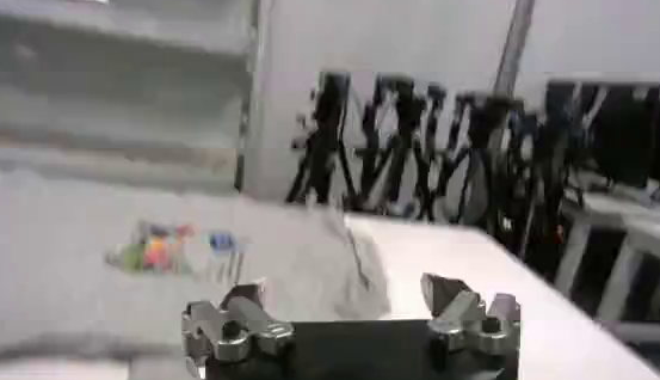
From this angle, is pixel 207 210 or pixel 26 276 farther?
pixel 207 210

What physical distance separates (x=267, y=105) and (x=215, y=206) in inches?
39.48

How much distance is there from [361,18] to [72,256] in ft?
4.78

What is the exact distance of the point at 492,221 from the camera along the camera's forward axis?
1.33m

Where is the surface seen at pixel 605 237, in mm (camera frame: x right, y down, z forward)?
(1107, 189, 1543)

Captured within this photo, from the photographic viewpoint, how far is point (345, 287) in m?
0.47

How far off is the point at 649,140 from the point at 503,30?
2.475ft

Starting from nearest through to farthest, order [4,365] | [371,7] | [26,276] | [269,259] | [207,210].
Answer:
[4,365], [26,276], [269,259], [207,210], [371,7]

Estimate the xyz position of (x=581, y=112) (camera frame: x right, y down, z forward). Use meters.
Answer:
(1.016, -0.310, 1.571)

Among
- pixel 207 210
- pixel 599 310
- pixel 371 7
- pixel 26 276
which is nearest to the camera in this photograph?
pixel 26 276

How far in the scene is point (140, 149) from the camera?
4.185 feet

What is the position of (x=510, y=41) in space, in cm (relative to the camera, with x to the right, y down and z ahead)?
(79.8, -65.5, 174.3)

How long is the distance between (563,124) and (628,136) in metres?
0.28

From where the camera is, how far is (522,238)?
4.445 ft

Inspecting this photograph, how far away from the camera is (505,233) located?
4.417 feet

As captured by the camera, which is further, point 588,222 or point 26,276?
point 588,222

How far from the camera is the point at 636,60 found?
185.7 cm

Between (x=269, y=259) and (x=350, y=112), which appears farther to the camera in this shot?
(x=350, y=112)

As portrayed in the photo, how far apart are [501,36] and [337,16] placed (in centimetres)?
74.3

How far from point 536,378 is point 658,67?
2.20 metres

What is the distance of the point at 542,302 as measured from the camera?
20.10 inches

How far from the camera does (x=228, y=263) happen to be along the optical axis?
487mm

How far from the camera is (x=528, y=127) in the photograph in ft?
4.59
